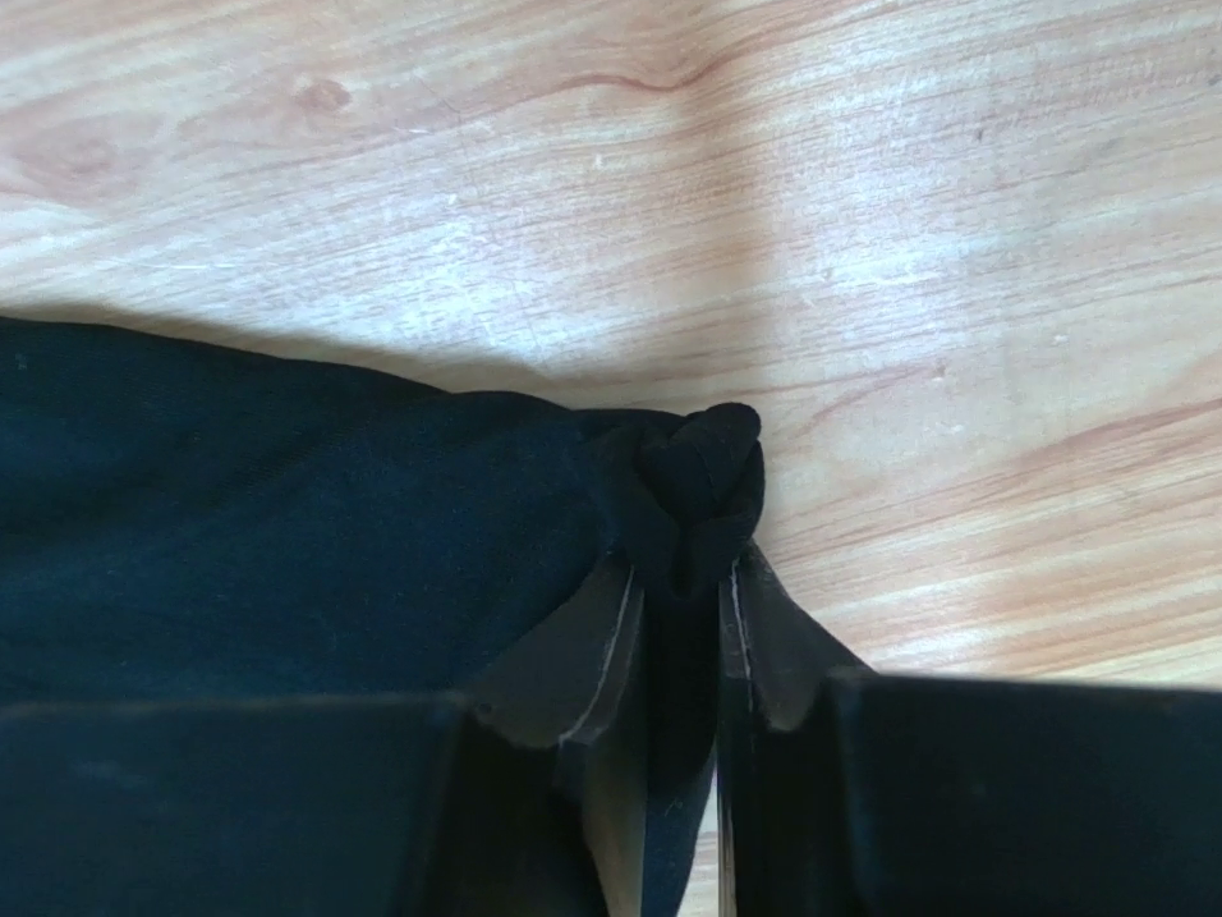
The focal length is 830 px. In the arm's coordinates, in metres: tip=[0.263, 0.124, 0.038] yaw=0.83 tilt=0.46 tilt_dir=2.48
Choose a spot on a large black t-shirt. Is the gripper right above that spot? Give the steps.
Large black t-shirt: pixel (187, 518)
Spot straight below the gripper: (682, 486)
Gap right in the image ≈ -0.102 m
Gap up in the image ≈ -0.003 m
Image right, in the arm's axes = (cos(yaw), sin(yaw)) = (cos(0.83), sin(0.83)) = (0.675, 0.738)
Image up, in the arm's axes = (-sin(yaw), cos(yaw)) = (-0.738, 0.675)
Move = gap right × image right + gap up × image up = -0.102 × (0.675, 0.738) + (-0.003) × (-0.738, 0.675) = (-0.067, -0.077) m
Target = tip + move = (0.263, 0.124) + (-0.067, -0.077) = (0.196, 0.047) m
Distance to move = √((-0.067)² + (-0.077)²) = 0.102 m
Lined up (within 0.02 m)? 0.102 ≥ 0.02, so no
